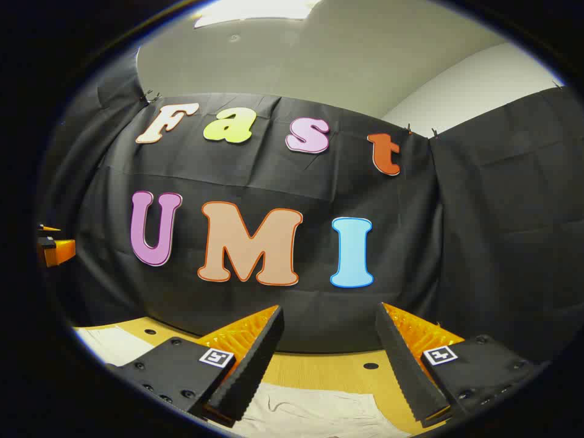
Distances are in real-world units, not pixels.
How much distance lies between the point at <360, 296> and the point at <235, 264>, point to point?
19.2 inches
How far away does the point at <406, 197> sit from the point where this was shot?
35.8 inches
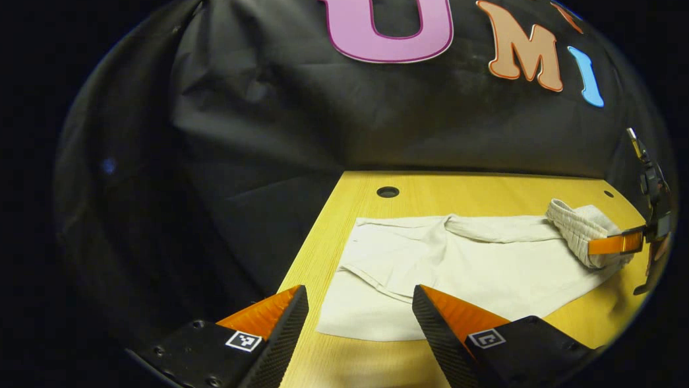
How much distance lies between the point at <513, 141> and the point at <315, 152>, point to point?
22.0 inches
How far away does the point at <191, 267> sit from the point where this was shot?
18.2 inches
